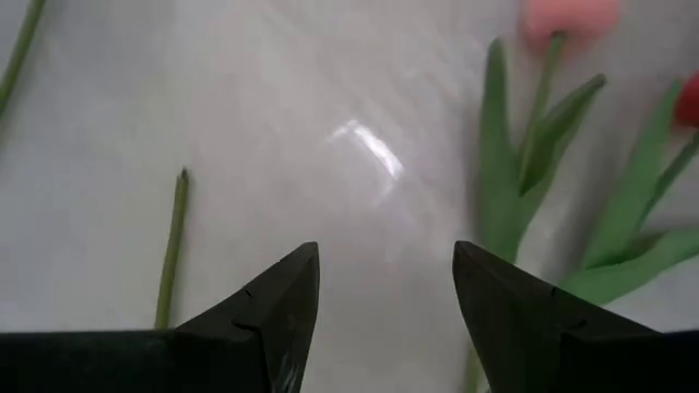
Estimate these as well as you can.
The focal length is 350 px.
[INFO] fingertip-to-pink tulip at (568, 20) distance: 5 in
